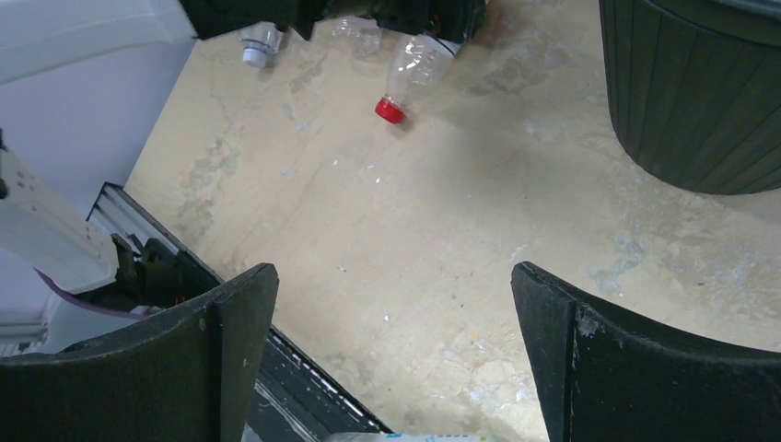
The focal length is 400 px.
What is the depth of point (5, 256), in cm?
66.1
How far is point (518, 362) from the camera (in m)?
0.385
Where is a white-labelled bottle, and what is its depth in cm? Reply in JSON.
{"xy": [262, 36], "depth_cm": 57.7}
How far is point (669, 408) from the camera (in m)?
0.064
